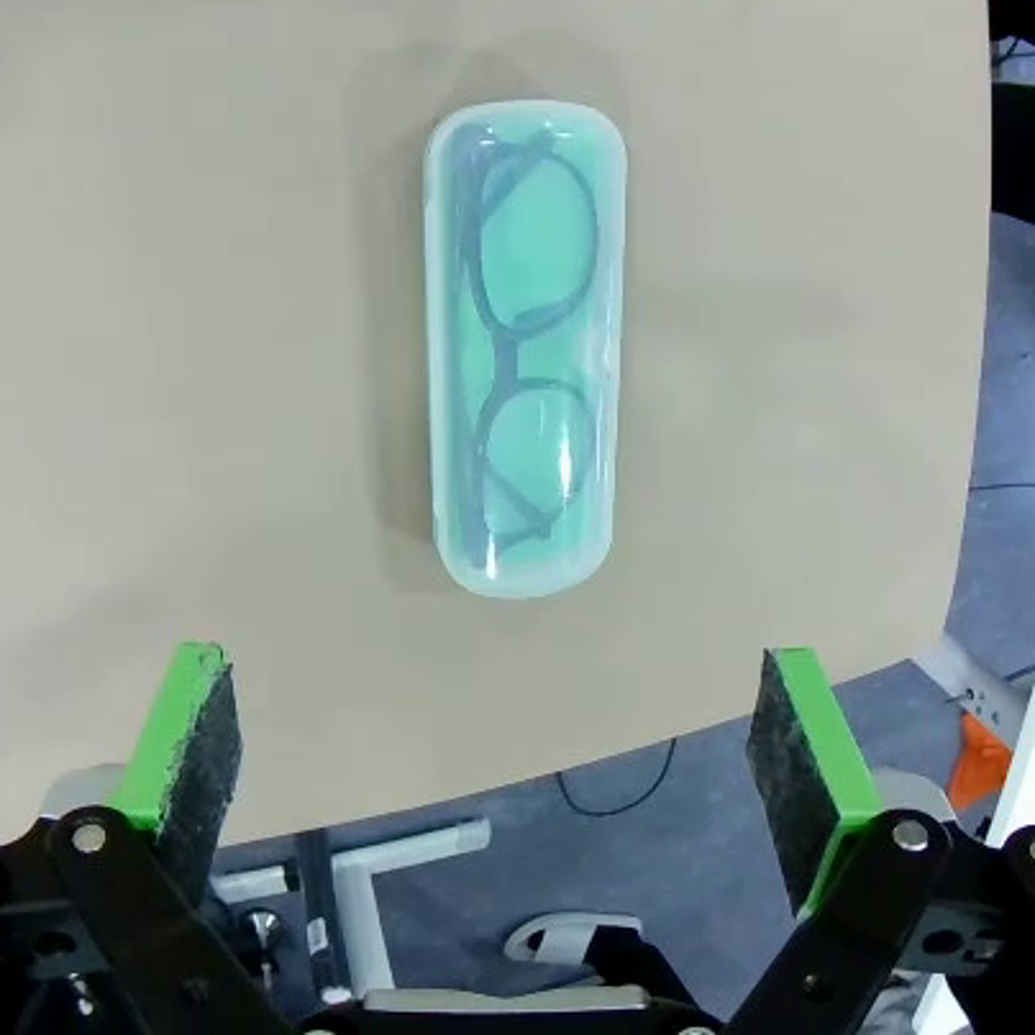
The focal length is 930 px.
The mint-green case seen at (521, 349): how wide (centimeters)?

~6.4 centimeters

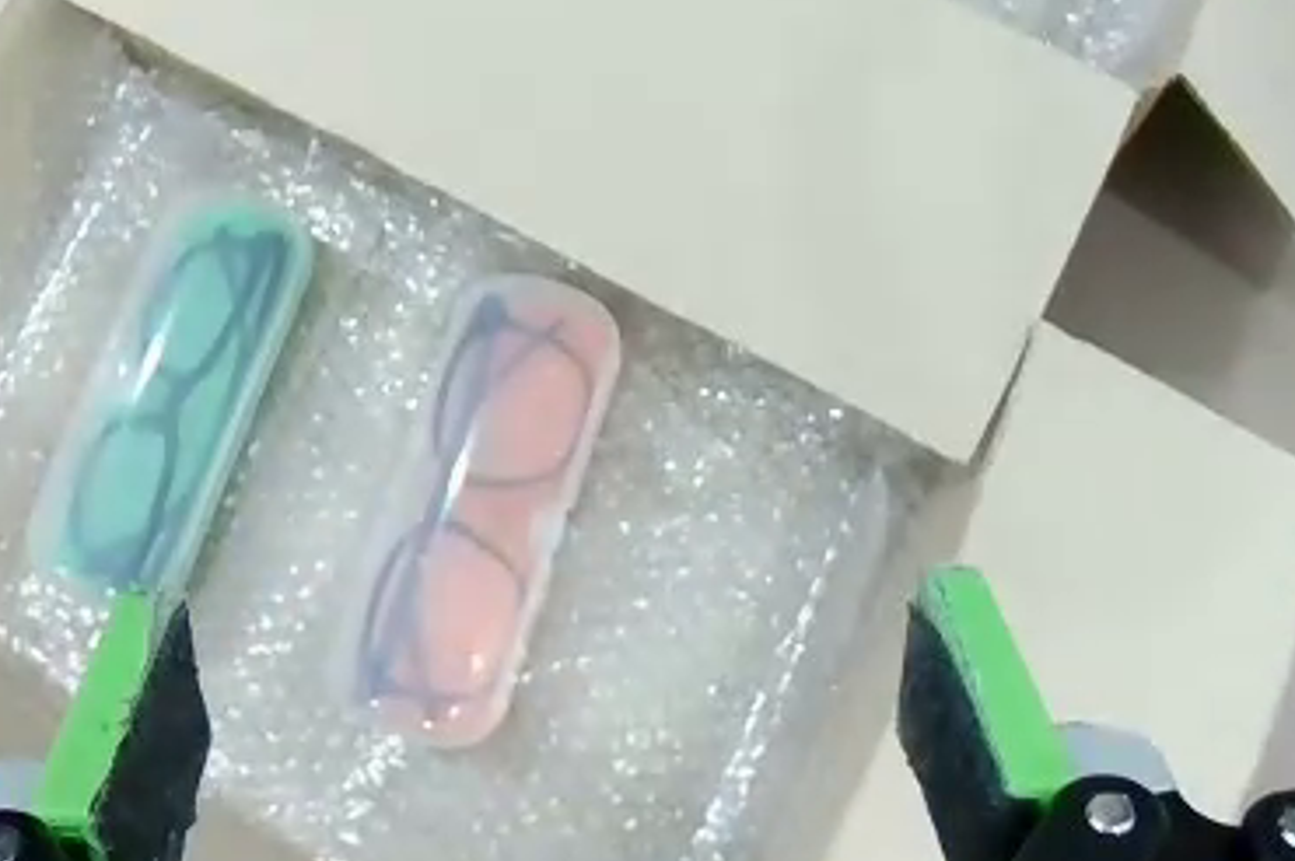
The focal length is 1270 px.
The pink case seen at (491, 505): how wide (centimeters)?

~5.6 centimeters

